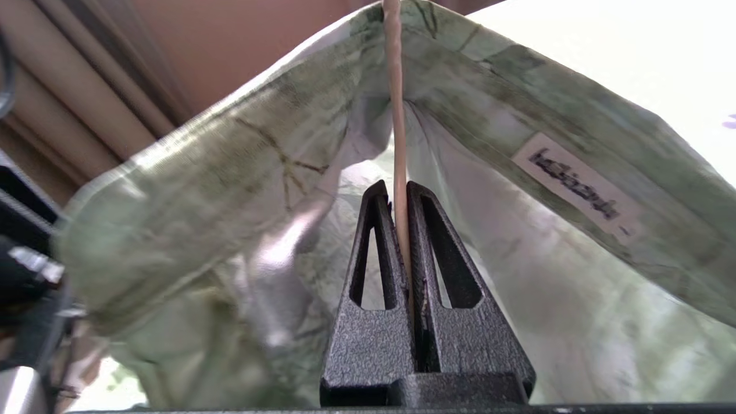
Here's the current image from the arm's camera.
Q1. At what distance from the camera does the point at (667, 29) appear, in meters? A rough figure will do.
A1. 0.47

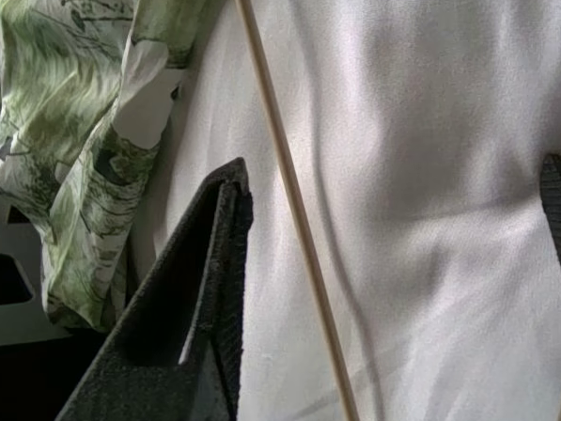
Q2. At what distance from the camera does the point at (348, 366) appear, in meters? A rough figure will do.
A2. 0.17

